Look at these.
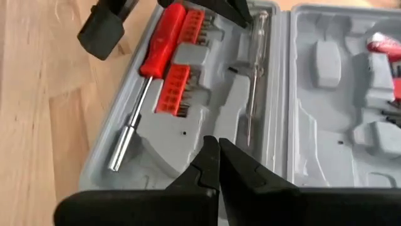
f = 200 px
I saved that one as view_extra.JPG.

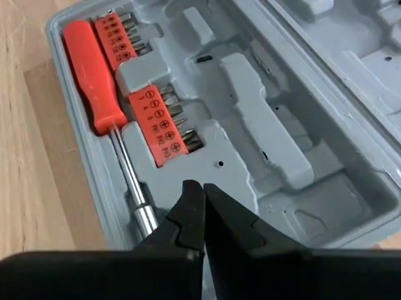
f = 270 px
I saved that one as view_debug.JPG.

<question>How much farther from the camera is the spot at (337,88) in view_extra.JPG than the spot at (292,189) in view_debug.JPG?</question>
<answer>4 cm</answer>
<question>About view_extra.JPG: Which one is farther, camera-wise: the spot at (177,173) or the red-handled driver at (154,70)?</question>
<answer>the red-handled driver at (154,70)</answer>
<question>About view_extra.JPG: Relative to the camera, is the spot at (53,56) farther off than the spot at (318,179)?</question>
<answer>yes</answer>
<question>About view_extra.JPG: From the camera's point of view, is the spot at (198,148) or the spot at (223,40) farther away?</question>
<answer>the spot at (223,40)</answer>
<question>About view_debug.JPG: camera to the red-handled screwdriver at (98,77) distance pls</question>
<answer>about 16 cm</answer>
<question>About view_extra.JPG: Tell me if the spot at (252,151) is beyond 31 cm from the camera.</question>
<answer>no</answer>
